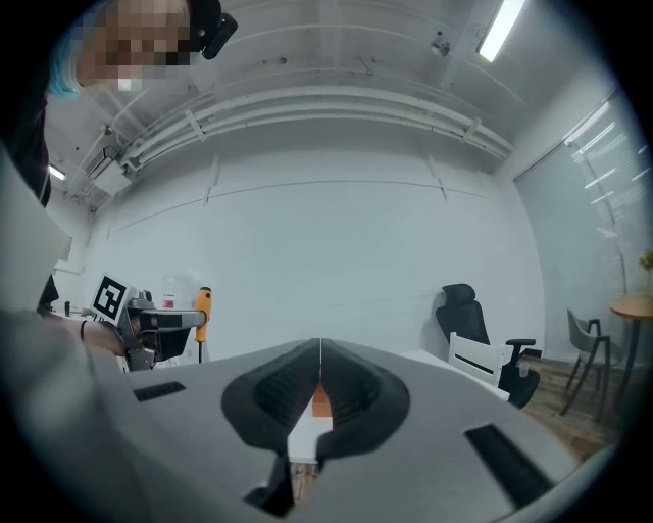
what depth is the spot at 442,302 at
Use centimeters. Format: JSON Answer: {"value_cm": 109.6}
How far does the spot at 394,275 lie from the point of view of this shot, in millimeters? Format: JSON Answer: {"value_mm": 1141}
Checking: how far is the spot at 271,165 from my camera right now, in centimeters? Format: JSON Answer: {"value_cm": 137.4}
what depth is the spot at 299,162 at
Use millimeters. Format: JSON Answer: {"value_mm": 1381}
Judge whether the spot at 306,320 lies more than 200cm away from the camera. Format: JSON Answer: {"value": false}
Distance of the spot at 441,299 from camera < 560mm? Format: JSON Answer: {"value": false}
